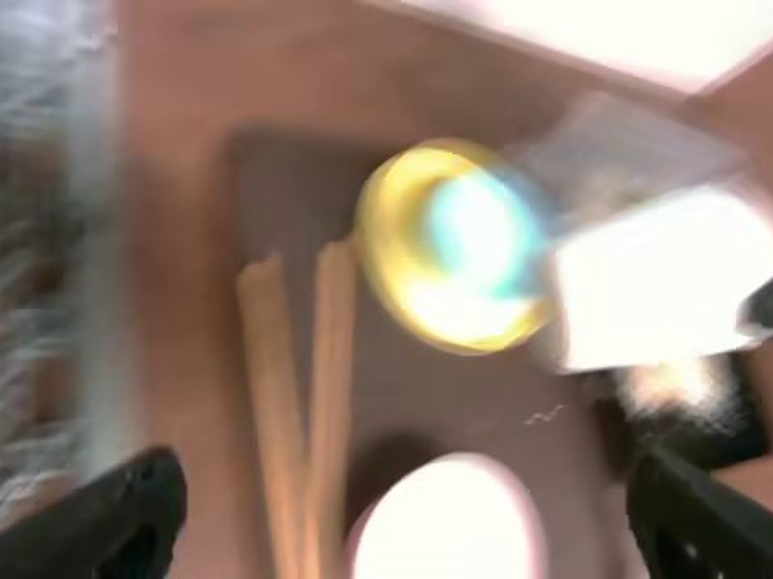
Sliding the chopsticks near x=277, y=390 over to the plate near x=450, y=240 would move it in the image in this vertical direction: up.
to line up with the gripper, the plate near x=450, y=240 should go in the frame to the left.
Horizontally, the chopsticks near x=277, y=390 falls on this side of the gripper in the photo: left
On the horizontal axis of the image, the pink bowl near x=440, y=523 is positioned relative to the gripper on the right.
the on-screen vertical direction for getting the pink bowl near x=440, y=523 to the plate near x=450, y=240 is up
